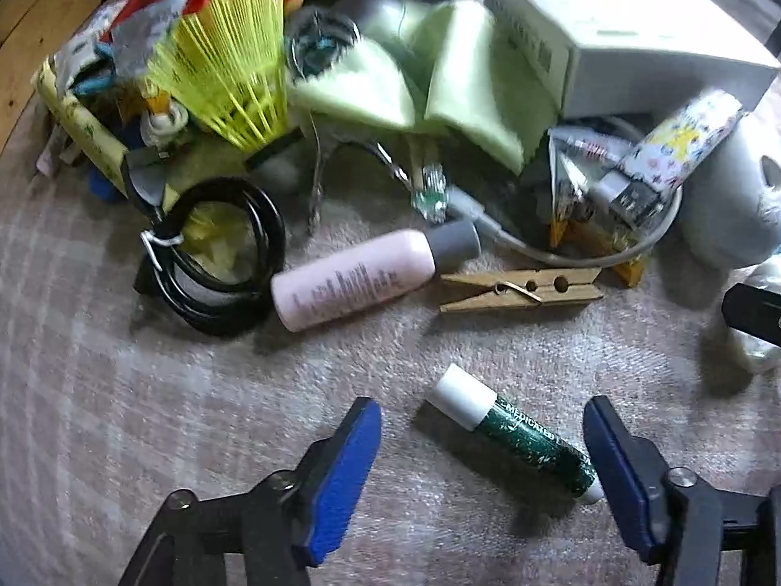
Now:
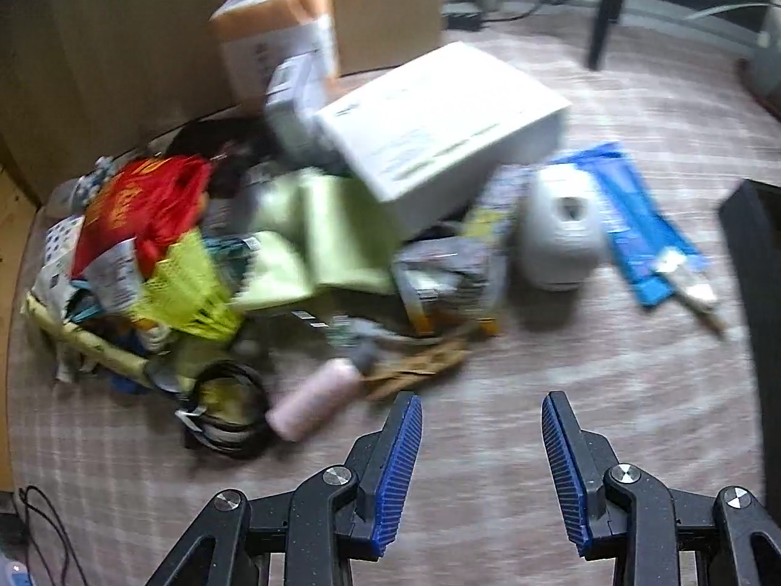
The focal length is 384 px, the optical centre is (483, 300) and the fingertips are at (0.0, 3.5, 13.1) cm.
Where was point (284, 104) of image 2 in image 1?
out of view
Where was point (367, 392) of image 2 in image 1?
[436, 295]
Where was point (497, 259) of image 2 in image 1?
[681, 186]
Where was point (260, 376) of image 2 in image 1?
[282, 221]
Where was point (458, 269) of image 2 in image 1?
[640, 175]
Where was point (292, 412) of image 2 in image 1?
[309, 289]
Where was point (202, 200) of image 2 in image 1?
out of view
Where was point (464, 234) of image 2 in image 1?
[653, 139]
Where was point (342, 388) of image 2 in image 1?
[400, 278]
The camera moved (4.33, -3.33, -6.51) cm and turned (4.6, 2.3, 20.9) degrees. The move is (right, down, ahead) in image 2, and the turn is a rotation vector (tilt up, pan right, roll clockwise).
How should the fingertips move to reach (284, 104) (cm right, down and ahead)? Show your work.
Same point in image 1: out of view, so can't triangulate
Depth by eye: about 19.2 cm
Right of the camera: about -12.4 cm
Down from the camera: about -12.1 cm
From the fingertips = (right, down, depth) - fingertips = (-12.4, -12.1, 19.2) - (0.0, 3.5, 13.1) = (-12.4, -15.6, 6.1) cm
Between the fingers? no
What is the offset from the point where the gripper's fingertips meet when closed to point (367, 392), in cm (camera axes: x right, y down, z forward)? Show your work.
Same point in image 1: (436, 295)
Lens distortion: too large to triangulate
Depth by eye: about 19.7 cm
Right of the camera: about -6.3 cm
Down from the camera: about 5.0 cm
From the fingertips = (right, down, depth) - fingertips = (-6.3, 5.0, 19.7) - (0.0, 3.5, 13.1) = (-6.3, 1.5, 6.6) cm
Between the fingers? no
